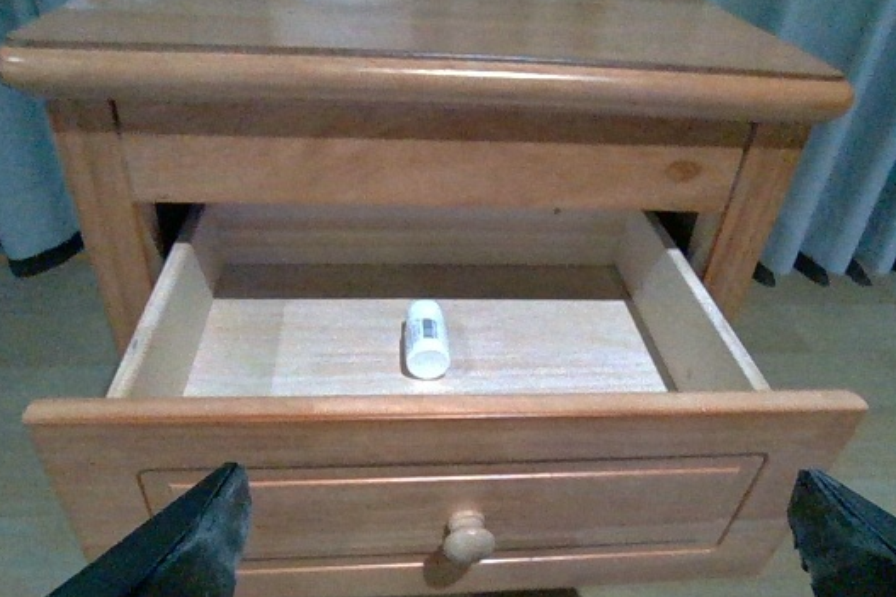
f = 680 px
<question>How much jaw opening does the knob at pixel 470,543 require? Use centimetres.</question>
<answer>2.3 centimetres.</answer>
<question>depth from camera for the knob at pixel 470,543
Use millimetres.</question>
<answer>313 millimetres.</answer>
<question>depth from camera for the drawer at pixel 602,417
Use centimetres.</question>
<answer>29.6 centimetres.</answer>
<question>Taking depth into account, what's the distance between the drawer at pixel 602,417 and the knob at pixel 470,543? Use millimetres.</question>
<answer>85 millimetres.</answer>
